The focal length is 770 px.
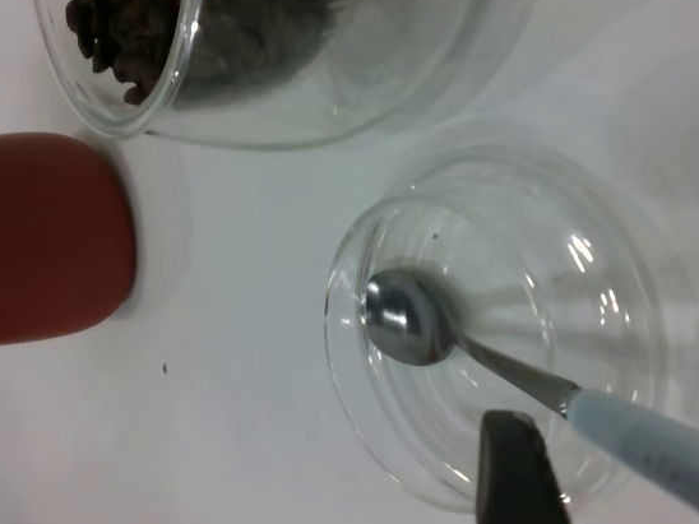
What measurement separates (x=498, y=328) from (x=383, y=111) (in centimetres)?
6.6

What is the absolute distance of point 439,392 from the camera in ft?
0.692

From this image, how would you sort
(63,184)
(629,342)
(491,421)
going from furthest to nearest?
(63,184) > (629,342) > (491,421)

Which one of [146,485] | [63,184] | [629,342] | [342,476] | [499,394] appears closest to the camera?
[629,342]

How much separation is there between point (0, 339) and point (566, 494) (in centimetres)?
24.7

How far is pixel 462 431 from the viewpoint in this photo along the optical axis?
20.7cm

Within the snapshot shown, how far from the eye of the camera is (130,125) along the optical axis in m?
0.160

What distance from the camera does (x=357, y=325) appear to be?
0.767 ft

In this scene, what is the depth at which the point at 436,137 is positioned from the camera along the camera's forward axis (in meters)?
0.196

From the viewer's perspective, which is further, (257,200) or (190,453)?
(190,453)

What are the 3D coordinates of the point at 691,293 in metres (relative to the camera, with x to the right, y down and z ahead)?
(0.066, 0.006, 0.152)

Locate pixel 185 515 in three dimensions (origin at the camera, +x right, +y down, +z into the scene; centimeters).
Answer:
(-7.4, 11.6, 35.6)

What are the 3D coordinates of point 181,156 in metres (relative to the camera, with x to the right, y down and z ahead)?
(-0.065, -0.041, 0.302)

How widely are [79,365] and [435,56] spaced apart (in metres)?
0.315

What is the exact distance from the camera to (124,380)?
385 millimetres

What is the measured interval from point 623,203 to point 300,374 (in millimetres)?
136

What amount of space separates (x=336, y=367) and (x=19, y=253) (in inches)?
5.76

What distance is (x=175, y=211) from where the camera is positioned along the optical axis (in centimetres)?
31.3

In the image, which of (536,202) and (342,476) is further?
(342,476)

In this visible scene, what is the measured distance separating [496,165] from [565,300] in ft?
0.116

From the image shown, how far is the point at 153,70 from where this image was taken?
15.7cm

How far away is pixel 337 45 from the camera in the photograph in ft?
0.713

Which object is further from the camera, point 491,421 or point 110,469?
point 110,469
